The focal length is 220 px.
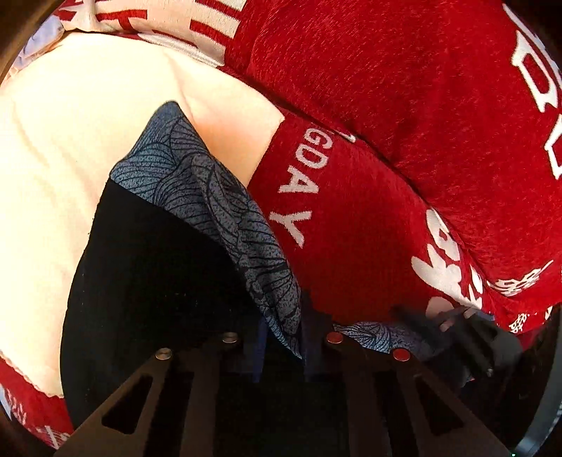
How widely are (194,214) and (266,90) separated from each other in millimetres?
164

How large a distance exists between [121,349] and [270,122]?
220mm

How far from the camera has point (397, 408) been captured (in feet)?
0.149

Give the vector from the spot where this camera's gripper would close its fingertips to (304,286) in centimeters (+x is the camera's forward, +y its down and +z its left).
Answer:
(3.5, 0.1, -1.8)

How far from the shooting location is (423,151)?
18.6 centimetres

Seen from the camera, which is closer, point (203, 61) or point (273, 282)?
point (273, 282)

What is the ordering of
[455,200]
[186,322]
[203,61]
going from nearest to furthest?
[186,322]
[203,61]
[455,200]

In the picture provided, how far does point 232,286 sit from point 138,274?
6.3cm

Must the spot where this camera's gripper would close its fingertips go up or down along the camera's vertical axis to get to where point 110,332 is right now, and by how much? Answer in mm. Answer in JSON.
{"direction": "down", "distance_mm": 25}

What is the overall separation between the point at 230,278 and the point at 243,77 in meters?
0.209

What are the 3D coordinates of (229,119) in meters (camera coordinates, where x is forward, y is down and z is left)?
(0.167, -0.107, 0.047)

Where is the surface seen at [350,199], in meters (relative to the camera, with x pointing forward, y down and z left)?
(0.206, -0.041, -0.068)

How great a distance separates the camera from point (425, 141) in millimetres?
174

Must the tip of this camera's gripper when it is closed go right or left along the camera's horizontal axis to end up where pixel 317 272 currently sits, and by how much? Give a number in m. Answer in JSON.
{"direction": "right", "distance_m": 0.029}

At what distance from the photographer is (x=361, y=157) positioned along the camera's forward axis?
0.753 feet

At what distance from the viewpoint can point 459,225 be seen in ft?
0.839

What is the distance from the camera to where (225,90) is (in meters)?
0.169

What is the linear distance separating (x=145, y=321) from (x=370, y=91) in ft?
0.856

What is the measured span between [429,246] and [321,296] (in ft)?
0.637

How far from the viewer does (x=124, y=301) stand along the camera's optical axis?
0.108 metres

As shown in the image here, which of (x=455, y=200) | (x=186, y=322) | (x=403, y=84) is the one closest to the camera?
(x=186, y=322)

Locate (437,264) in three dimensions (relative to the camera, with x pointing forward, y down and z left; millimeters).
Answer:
(251, 34, -223)

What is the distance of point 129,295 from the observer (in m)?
0.109

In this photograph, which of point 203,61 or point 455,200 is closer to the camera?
point 203,61

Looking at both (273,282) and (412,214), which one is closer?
(273,282)

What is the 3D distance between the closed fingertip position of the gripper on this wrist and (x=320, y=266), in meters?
0.056

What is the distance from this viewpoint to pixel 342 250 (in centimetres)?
18.7
